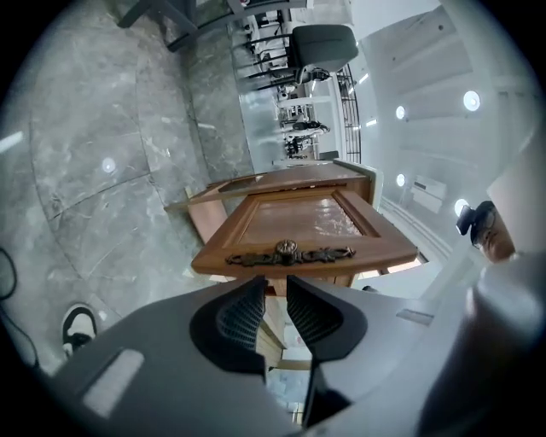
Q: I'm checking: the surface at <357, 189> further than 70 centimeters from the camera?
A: no
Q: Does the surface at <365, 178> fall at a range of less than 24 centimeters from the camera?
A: no
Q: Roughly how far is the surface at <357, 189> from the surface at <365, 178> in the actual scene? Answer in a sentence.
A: The distance from the surface at <357, 189> to the surface at <365, 178> is 4.2 centimeters.
